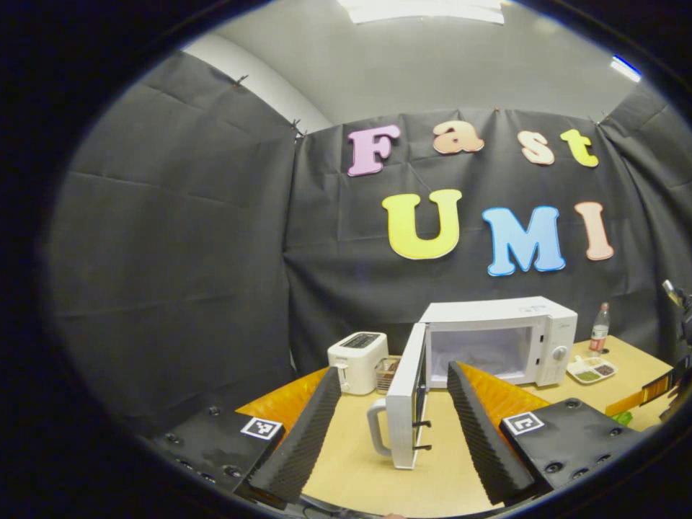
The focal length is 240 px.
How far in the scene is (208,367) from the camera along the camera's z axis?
0.657 m

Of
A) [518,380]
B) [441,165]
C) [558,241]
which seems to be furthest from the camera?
[441,165]

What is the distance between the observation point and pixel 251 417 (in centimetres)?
7.5

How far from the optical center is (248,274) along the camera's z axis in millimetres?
925

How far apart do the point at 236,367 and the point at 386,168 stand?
48.34 inches

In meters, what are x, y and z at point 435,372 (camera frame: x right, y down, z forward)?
(0.256, 0.394, 0.586)

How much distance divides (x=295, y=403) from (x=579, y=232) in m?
1.209

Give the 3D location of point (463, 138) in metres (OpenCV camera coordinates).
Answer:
(0.576, -0.728, 0.930)

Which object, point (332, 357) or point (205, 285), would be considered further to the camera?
point (205, 285)

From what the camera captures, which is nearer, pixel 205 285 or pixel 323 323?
pixel 205 285

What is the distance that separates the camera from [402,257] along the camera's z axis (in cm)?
95.4

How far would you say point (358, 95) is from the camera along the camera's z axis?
6.857 feet

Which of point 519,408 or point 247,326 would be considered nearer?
point 519,408

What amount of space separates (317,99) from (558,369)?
3.403 m

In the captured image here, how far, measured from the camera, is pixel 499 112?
33.61 inches

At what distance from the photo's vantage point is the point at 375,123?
117.5 cm

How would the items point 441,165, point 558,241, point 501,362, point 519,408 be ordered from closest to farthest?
point 519,408 → point 501,362 → point 558,241 → point 441,165

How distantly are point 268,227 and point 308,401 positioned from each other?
1.061 meters

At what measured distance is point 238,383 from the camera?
2.396 ft

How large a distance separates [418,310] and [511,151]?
3.302 feet

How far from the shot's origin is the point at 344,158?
1.195 meters

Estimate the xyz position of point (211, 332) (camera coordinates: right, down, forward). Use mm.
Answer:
(-517, 297, 719)

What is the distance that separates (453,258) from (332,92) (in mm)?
2678
